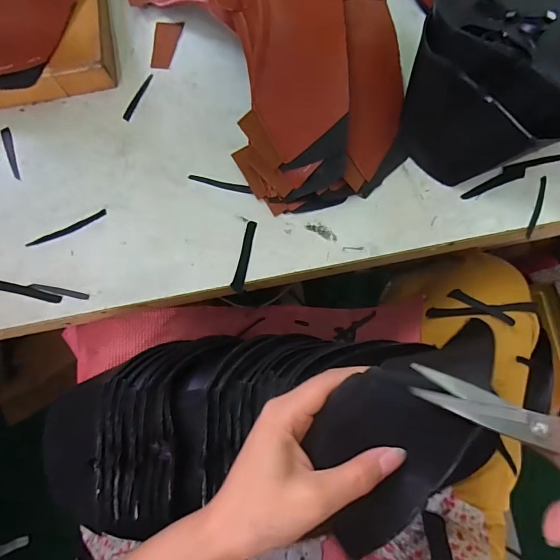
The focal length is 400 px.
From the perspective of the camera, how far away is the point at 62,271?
1.131 ft

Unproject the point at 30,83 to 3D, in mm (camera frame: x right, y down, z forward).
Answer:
(-228, -179, 363)

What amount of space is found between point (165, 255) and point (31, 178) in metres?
0.151

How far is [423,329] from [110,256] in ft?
1.045

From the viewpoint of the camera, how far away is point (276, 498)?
0.206m

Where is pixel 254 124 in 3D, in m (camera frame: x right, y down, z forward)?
(-0.021, -0.129, 0.330)

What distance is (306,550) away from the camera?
34.7 cm

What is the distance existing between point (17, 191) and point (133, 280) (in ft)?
0.470

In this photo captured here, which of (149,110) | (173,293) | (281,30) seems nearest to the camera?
(281,30)

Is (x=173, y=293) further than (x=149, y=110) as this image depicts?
No

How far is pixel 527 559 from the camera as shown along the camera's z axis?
1141 mm

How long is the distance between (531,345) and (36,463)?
1337 mm

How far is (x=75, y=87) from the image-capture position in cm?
37.9

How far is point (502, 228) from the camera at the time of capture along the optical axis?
1.137ft

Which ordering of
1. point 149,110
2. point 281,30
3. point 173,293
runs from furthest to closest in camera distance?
point 149,110
point 173,293
point 281,30

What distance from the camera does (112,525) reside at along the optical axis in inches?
11.68

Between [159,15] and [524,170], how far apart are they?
0.384 metres

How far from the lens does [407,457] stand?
224mm

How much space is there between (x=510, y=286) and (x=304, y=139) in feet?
0.870

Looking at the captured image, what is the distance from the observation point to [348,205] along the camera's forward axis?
0.355 meters

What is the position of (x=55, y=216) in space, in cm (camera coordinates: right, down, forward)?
(-20.1, -5.7, 35.7)

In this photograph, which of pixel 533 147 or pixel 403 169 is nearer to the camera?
pixel 533 147
